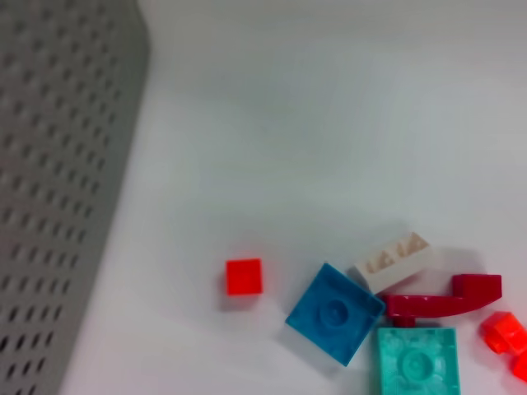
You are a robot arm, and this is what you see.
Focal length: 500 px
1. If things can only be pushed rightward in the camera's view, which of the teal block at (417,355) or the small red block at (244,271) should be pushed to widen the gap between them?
The teal block
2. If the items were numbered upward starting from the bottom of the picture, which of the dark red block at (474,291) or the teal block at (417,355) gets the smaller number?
The teal block
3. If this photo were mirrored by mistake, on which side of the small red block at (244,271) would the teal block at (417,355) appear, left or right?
Left
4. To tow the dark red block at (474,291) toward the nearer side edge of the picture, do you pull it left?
No
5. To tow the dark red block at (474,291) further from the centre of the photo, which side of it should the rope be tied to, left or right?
Right
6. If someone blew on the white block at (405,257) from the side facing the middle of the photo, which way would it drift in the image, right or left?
Right
